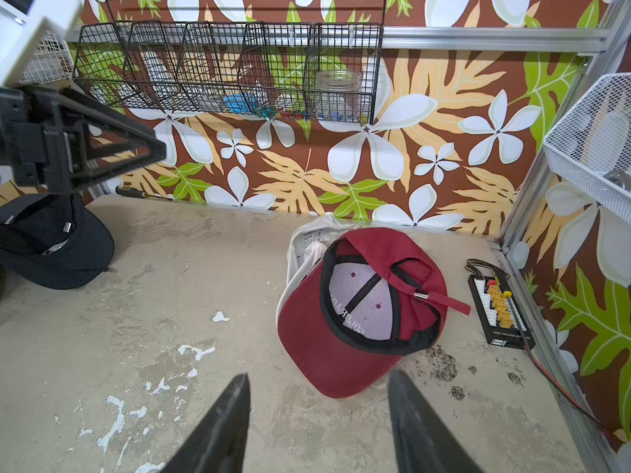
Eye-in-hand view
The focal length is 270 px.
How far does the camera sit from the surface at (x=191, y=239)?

Roughly 66.6cm.

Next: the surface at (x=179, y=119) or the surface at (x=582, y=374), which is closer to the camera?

The surface at (x=582, y=374).

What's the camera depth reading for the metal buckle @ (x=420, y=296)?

Roughly 40.6cm.

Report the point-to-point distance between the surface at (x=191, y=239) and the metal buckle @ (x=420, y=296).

Roughly 53.8cm.

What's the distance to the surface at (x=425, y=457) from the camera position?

Roughly 6.7cm.

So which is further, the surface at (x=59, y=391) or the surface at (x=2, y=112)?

The surface at (x=59, y=391).

